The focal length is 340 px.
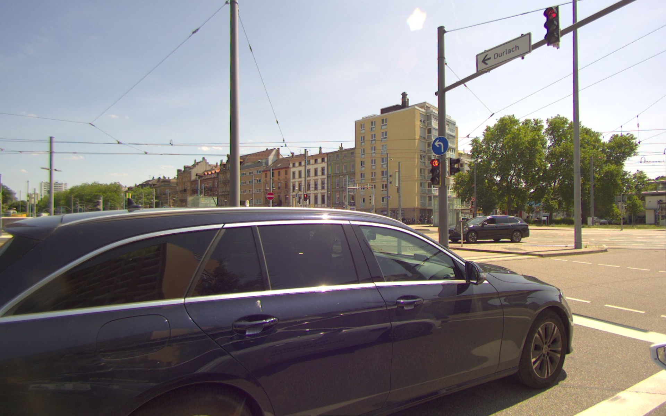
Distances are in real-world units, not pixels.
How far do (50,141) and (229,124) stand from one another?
1008 inches

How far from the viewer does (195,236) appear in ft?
6.33

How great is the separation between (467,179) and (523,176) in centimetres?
1016

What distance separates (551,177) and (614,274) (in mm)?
68704

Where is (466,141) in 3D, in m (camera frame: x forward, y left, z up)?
(70.29, -26.83, 13.63)

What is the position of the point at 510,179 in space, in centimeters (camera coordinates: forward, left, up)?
(6259, -3199, 550)

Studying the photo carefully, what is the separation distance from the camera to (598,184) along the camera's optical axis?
206 feet

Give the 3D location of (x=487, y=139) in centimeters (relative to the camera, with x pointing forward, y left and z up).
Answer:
(6531, -2912, 1305)

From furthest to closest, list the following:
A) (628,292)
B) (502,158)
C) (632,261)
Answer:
(502,158) > (632,261) > (628,292)

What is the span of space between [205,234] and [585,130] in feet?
286

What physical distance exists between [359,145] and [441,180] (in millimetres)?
19626

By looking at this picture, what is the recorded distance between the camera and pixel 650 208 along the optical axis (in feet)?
222

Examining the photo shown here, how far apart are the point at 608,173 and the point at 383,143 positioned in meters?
41.8

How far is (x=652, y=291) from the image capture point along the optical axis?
22.0ft

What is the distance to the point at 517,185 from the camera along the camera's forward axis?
240 ft

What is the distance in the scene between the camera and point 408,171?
2711 inches

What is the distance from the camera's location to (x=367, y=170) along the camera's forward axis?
249ft

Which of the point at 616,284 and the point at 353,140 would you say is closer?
the point at 616,284

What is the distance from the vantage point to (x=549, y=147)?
60.7 meters

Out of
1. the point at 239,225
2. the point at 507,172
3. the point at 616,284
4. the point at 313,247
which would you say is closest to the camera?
the point at 239,225

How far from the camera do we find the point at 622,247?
1472 cm

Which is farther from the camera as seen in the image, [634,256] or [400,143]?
[400,143]

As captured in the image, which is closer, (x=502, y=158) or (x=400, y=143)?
(x=502, y=158)
